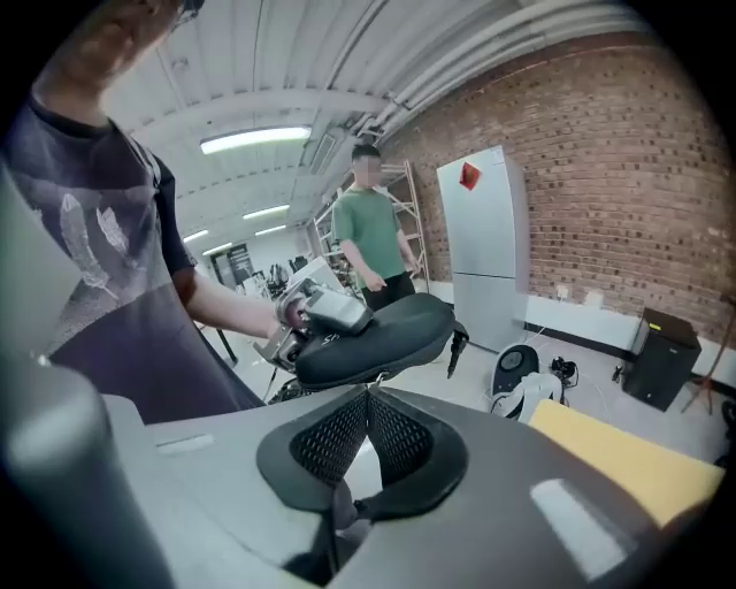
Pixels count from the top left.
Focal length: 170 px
[INFO] estimated depth of the spot at (x=498, y=343) (m): 1.22
[INFO] depth at the white cabinet at (x=483, y=247) (m): 1.08
[INFO] camera-to-red label at (x=470, y=176) distance (m): 0.94
[INFO] d_depth(the spot at (x=331, y=161), the spot at (x=282, y=356)) (m): 2.49
[INFO] the spot at (x=470, y=216) camera depth (m): 1.07
[INFO] distance from the white cabinet at (x=483, y=247) to the red label at (x=470, y=176) (m): 0.50
[INFO] measured depth of the spot at (x=485, y=273) (m): 1.14
